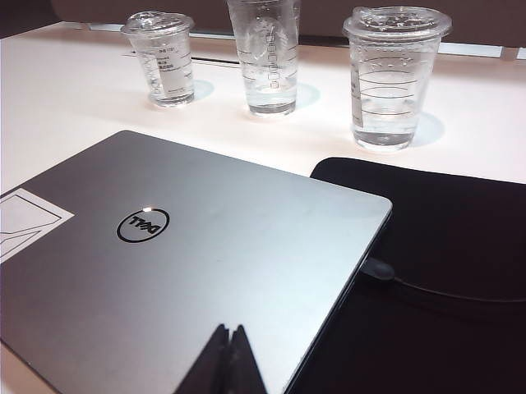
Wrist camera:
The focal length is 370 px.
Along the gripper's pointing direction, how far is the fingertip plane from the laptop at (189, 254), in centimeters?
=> Around 14.1 centimeters.
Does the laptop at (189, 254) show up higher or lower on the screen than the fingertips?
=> Higher.
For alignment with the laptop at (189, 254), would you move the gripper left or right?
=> Left.
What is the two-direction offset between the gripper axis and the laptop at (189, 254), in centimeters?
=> Left 5.0 centimeters and down 9.3 centimeters.
